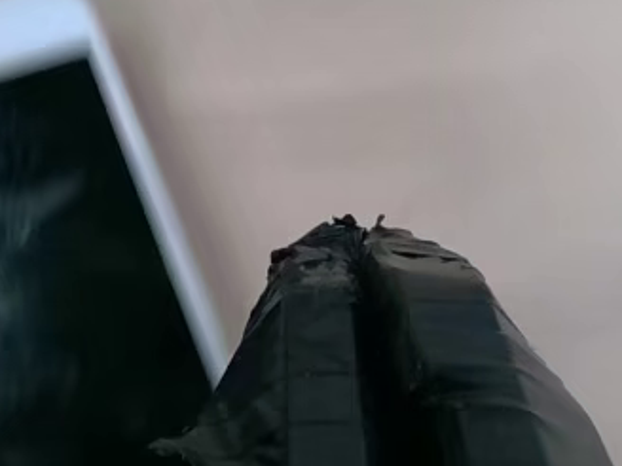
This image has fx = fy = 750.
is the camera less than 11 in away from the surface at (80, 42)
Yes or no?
Yes.
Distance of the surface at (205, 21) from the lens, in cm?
Around 14.3 cm.
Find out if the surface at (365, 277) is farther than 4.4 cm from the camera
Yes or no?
Yes.
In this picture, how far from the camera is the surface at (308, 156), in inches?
5.5 in, roughly.
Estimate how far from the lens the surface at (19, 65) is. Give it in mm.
I'd estimate 135 mm.
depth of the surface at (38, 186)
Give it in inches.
Close to 5.1 in.
